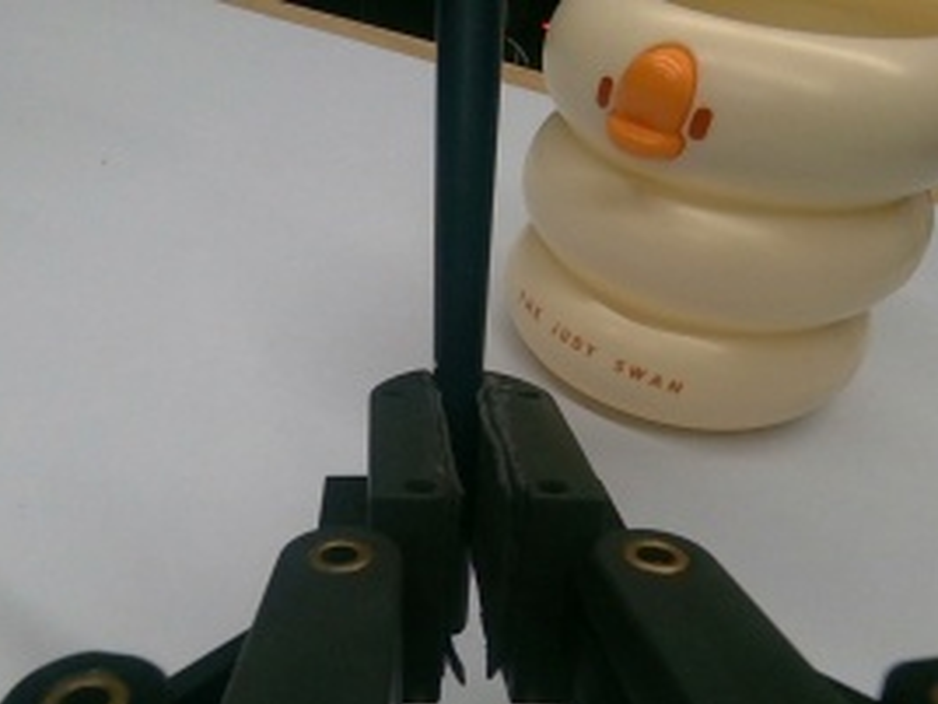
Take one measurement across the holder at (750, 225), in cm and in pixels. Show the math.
True size ~ 9.3 cm
Opposite edges: (533, 215), (932, 215)
Size in the image = 932 - 533 = 399 px
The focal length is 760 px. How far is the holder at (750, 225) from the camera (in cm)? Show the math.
Depth = focal length * true size / size in the image = 760 * 9.3 / 399 = 17.7 cm
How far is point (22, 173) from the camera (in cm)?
30.1
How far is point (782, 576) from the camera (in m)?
0.172
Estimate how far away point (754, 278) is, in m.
0.169
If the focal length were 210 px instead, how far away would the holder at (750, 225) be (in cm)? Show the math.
Depth = focal length * true size / size in the image = 210 * 9.3 / 399 = 4.9 cm
